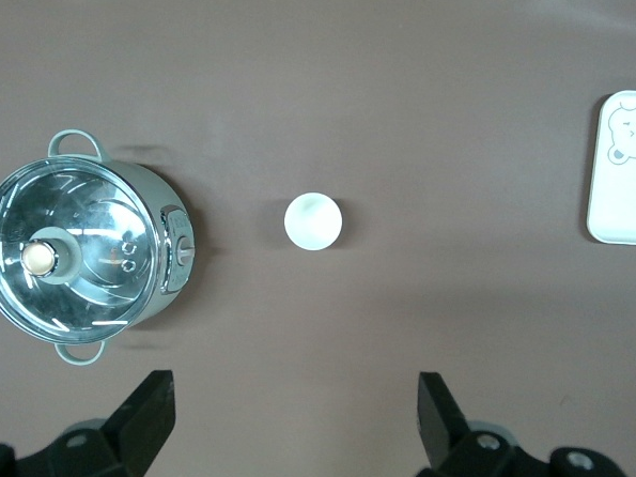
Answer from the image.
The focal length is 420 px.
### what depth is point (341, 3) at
60.8 cm.

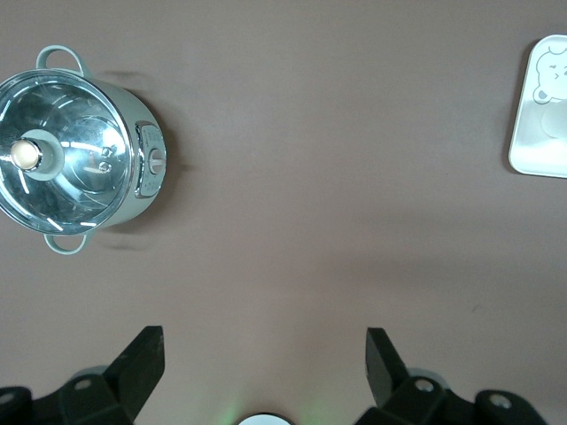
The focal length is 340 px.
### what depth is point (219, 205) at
63.4 cm.

